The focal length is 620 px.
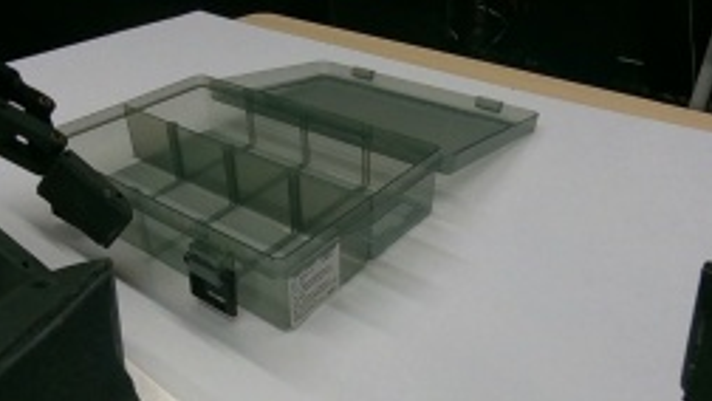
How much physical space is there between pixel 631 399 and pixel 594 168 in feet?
0.63

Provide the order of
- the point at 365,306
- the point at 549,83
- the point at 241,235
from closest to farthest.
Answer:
the point at 365,306 → the point at 241,235 → the point at 549,83

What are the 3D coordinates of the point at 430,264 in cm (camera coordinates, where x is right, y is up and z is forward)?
(3.8, -3.3, 31.1)

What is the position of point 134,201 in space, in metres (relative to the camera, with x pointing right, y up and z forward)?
(-0.106, -0.001, 0.294)

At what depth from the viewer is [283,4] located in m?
1.69

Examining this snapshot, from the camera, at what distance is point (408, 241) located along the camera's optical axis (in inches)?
12.90

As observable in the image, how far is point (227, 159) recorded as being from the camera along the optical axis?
0.34 meters

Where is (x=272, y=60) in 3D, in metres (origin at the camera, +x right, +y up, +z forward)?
(-0.076, 0.126, 0.569)

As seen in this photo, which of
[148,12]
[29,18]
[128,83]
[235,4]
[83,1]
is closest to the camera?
[128,83]

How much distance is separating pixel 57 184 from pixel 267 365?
117 millimetres

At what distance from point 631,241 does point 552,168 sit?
83mm

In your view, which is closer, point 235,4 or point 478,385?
point 478,385

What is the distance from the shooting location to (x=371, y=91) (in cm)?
50.0

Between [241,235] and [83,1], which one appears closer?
[241,235]

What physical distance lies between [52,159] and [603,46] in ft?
6.04

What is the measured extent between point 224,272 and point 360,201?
6.9 cm

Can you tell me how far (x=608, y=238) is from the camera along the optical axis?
0.33m

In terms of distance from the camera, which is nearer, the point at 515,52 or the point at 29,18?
the point at 29,18

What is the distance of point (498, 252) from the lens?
319mm

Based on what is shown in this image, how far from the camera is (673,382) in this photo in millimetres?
242

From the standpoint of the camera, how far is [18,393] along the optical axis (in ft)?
0.20

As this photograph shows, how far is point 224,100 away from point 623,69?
1.66 m

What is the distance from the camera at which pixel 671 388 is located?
0.24m
